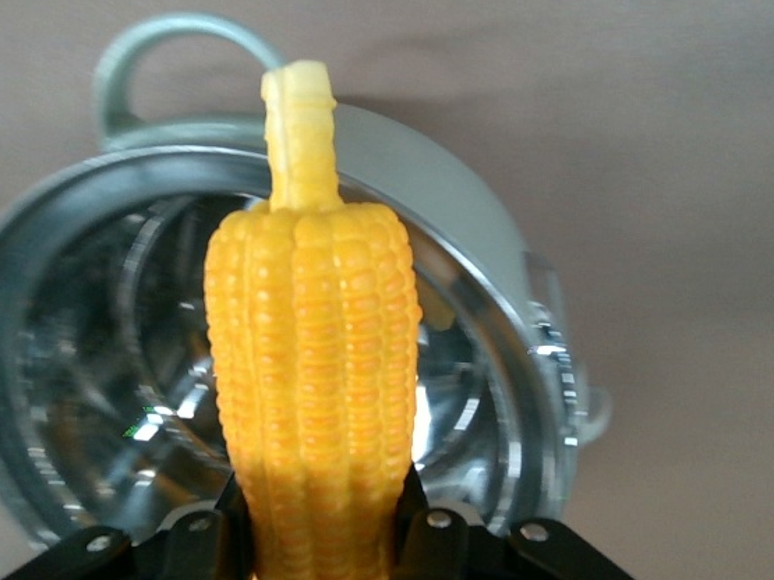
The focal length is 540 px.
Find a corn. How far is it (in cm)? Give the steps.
Location: (313, 311)
Endpoints: (212, 347), (416, 325)
Size in the image = sqrt((416 - 212)^2 + (347 - 325)^2) = 205 px
Physical size: about 4.6 cm
Depth = focal length * physical size / size in the image = 540 * 4.6 / 205 = 12.1 cm
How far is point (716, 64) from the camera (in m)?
0.245
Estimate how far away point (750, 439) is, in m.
0.311
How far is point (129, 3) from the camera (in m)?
0.273
